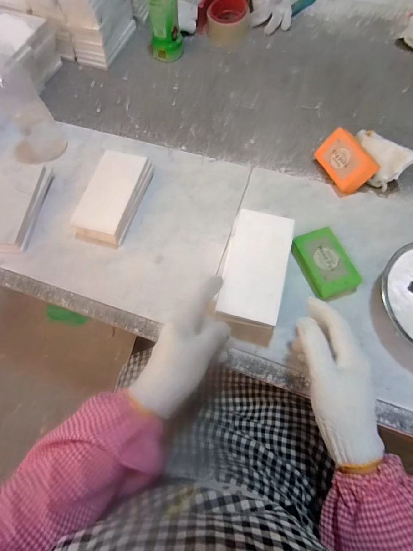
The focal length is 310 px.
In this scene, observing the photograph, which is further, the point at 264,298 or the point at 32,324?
the point at 32,324

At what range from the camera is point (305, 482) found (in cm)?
41.6

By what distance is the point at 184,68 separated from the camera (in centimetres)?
65.1

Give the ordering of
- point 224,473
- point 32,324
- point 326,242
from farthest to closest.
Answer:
point 32,324 > point 326,242 > point 224,473

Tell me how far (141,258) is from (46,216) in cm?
18.7

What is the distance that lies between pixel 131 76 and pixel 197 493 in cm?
73.7

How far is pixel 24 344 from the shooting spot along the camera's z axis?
126.7 cm

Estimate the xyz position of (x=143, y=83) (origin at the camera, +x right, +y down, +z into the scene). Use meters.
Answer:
(-0.137, -0.417, 0.637)

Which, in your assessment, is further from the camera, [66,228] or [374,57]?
[374,57]

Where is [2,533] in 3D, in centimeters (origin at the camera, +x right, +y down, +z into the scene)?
(-16.9, 21.1, 27.3)

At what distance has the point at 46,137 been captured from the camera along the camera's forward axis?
539mm

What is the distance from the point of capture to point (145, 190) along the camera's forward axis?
52.2 cm

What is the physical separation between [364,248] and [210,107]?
398 mm

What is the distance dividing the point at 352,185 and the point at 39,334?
127.1 cm

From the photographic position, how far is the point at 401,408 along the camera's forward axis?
1.385ft

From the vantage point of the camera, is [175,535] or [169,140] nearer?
[175,535]

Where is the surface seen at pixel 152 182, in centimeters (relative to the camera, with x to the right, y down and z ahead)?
(-9.4, -16.4, 52.9)

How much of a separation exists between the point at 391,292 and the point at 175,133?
45.5 centimetres

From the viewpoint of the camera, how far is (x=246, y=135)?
1.895 feet

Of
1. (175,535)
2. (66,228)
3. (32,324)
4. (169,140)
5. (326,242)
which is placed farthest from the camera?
(32,324)

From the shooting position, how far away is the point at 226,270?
41.5 centimetres

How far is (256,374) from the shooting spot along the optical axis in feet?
1.462

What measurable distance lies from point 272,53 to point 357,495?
77.4 cm
